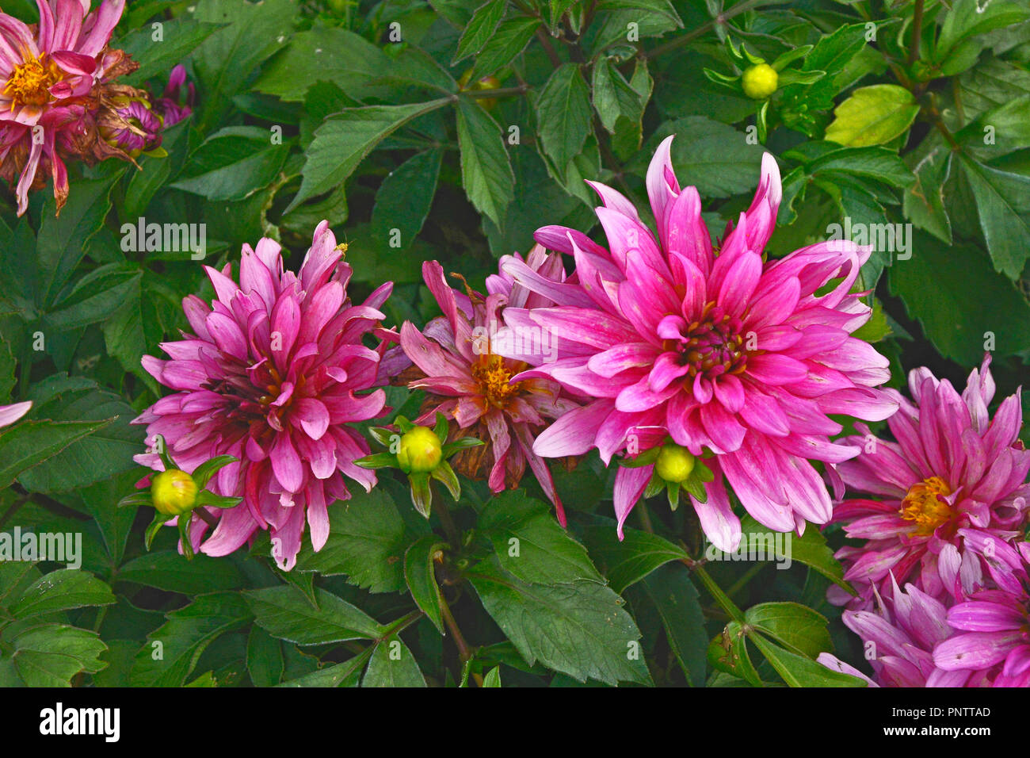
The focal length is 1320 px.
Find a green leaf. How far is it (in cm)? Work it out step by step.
Location: (563, 626)
Edges: (469, 579), (650, 675)
Apparent size = sqrt((650 - 469)^2 + (675 - 579)^2) = 205 px
True size: about 6.8 cm
Depth = focal length * true size / apparent size = 1320 * 6.8 / 205 = 43.8 cm
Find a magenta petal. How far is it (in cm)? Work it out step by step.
Location: (628, 492)
Edges: (616, 532), (639, 466)
Apparent size = sqrt((639 - 616)^2 + (532 - 466)^2) = 70 px
True size: about 2.2 cm
Depth = focal length * true size / apparent size = 1320 * 2.2 / 70 = 41.5 cm
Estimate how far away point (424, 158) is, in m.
0.516
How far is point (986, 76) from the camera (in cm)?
53.5
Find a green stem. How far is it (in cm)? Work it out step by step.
Location: (497, 92)
Edges: (462, 94), (529, 88)
Apparent size = sqrt((529 - 462)^2 + (94 - 88)^2) = 67 px
True size: about 2.6 cm
Depth = focal length * true size / apparent size = 1320 * 2.6 / 67 = 51.2 cm
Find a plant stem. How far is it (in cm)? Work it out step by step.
Location: (457, 637)
Edges: (440, 595), (480, 686)
Apparent size = sqrt((480 - 440)^2 + (686 - 595)^2) = 99 px
True size: about 3.4 cm
Depth = focal length * true size / apparent size = 1320 * 3.4 / 99 = 45.3 cm
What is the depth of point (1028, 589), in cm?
43.7
